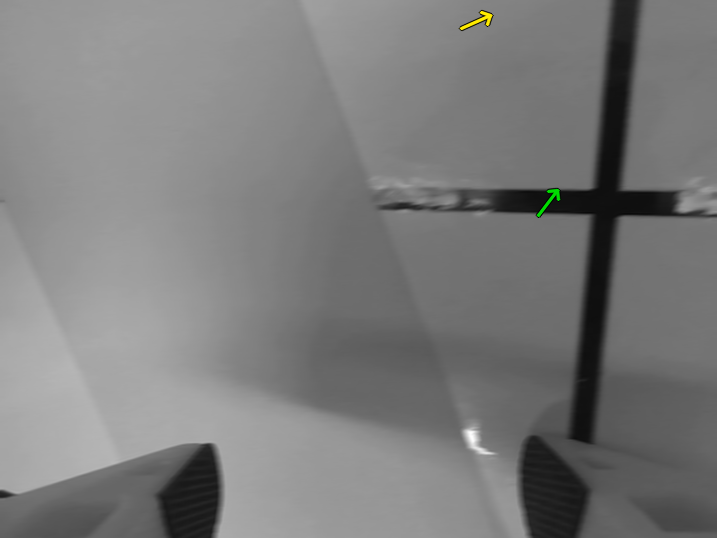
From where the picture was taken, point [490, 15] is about 7.8 cm away.
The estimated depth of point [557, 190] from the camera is 8.0 cm.
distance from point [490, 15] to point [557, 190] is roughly 3.0 cm
